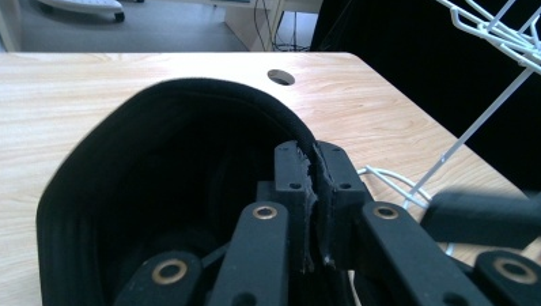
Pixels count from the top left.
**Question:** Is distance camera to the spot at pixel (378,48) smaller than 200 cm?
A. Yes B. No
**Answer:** A. Yes

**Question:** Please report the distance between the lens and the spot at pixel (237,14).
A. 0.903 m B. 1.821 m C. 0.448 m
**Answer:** B. 1.821 m

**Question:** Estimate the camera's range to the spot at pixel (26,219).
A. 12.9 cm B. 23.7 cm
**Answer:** B. 23.7 cm

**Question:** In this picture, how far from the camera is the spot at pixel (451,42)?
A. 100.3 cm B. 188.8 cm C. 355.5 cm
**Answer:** A. 100.3 cm

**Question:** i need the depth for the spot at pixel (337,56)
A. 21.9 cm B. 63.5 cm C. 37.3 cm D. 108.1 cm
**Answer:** B. 63.5 cm

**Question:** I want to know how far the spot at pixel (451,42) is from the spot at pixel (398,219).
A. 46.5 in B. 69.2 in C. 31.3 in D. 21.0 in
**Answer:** A. 46.5 in

